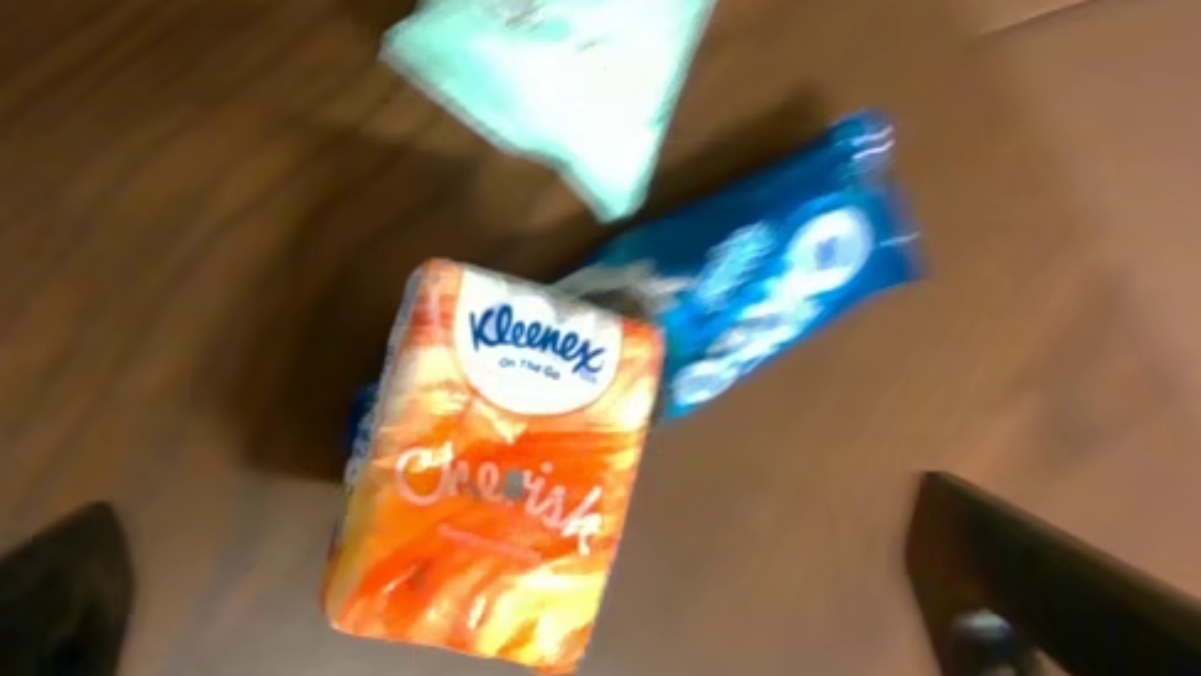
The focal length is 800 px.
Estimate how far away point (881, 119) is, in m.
0.290
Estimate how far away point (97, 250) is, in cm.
17.9
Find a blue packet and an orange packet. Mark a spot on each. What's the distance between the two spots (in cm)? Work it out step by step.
Blue packet: pixel (748, 267), depth: about 23.6 cm
Orange packet: pixel (496, 442), depth: about 14.7 cm
Gap across the image: about 8.1 cm
Depth gap = 23.6 - 14.7 = 8.9 cm
Distance = sqrt(gap across the image^2 + depth gap^2) = sqrt(8.1^2 + 8.9^2) = 12.0 cm
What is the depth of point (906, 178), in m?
0.295
